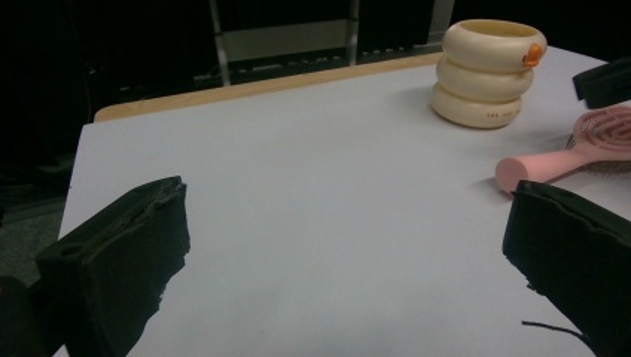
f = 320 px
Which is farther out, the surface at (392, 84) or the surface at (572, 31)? the surface at (572, 31)
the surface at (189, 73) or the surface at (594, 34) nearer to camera the surface at (594, 34)
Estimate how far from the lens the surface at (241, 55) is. 66.9 inches
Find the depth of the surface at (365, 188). 11.3 inches
